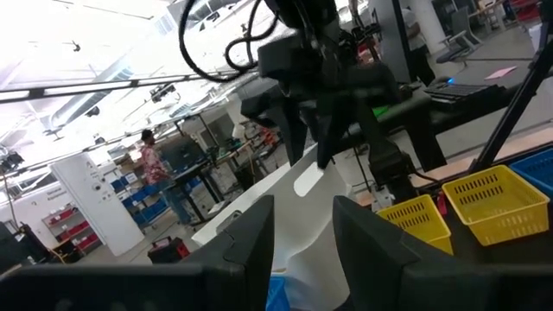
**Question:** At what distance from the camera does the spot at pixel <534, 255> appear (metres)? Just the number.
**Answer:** 0.387

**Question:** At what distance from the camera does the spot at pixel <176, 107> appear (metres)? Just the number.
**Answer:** 4.774

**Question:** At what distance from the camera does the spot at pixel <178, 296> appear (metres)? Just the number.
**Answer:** 0.036

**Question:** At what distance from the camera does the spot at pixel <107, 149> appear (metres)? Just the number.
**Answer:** 4.597

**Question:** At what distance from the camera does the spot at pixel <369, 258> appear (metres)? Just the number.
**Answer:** 0.073

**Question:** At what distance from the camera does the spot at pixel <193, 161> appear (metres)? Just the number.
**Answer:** 4.198

